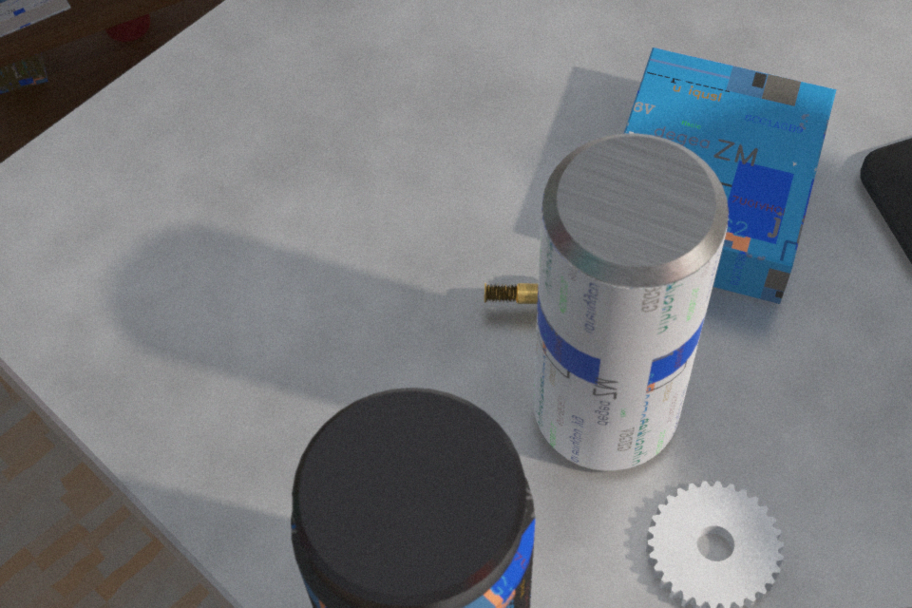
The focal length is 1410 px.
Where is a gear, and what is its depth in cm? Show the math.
Location: (727, 522)
Opposite edges: (647, 544), (783, 544)
Size in the image = 783 - 647 = 136 px
Actual size ~ 4.6 cm
Depth = focal length * actual size / size in the image = 1410 * 4.6 / 136 = 47.7 cm
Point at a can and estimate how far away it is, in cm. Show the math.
Location: (622, 295)
Opposite edges: (539, 281), (703, 322)
Size in the image = sqrt((703 - 539)**2 + (322 - 281)**2) = 169 px
Actual size ~ 5.1 cm
Depth = focal length * actual size / size in the image = 1410 * 5.1 / 169 = 42.6 cm
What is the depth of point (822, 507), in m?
0.493
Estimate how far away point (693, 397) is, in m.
0.516
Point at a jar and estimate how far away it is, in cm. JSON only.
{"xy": [412, 507], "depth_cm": 35.2}
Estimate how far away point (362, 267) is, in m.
0.549
